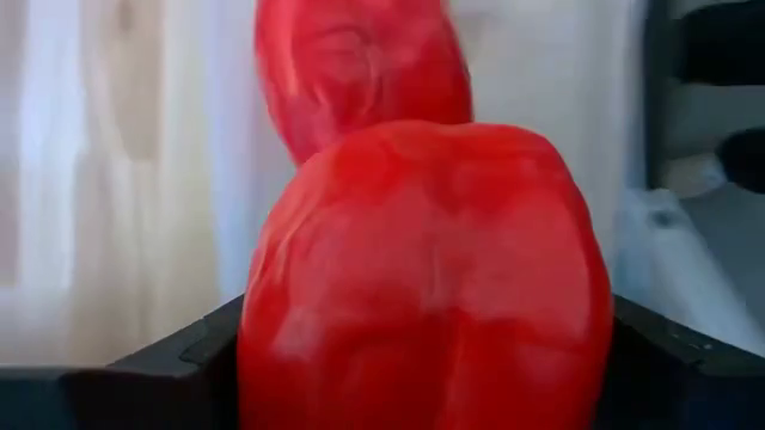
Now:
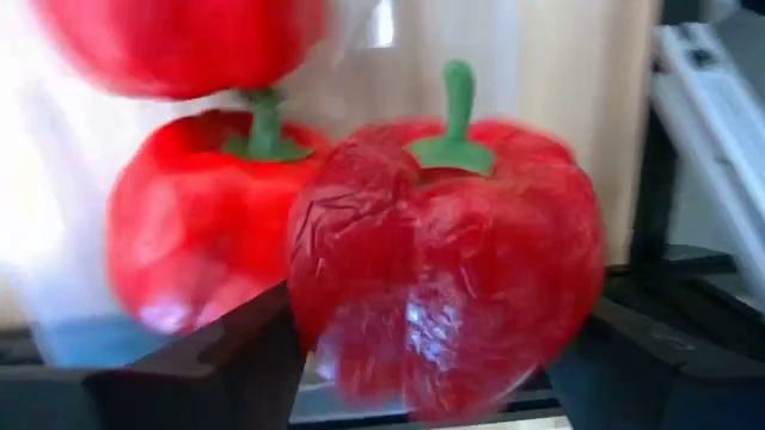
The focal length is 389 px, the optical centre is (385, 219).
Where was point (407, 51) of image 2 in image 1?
hidden
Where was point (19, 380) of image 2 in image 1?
on the gripper
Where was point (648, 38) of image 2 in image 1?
[619, 212]
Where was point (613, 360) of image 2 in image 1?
on the gripper
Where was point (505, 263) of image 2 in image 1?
moved
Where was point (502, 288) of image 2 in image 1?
moved
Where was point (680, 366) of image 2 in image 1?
on the gripper
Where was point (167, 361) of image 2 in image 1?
on the gripper
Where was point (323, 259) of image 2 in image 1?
moved
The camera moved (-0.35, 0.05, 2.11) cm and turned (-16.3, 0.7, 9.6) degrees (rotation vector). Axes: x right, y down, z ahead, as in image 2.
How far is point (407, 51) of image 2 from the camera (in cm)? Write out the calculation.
Same point in image 1: hidden, so can't triangulate
Depth: about 16.5 cm
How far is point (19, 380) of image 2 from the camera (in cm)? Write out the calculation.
Same point in image 1: it moves with the camera, so can't triangulate
Depth: about 3.4 cm
